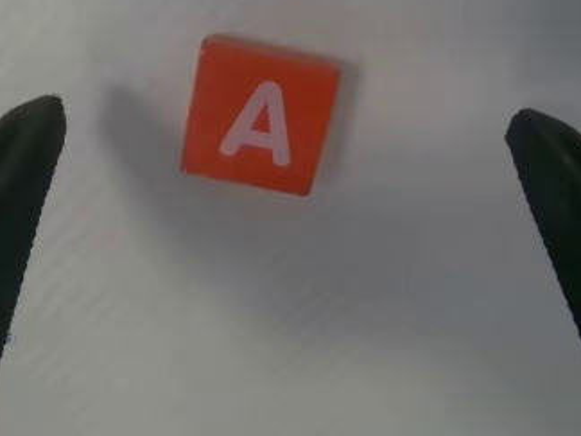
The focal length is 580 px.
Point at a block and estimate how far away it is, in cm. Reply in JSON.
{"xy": [260, 117], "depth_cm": 12.5}
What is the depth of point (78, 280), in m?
0.157
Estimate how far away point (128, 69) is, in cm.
13.9
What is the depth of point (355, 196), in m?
0.147
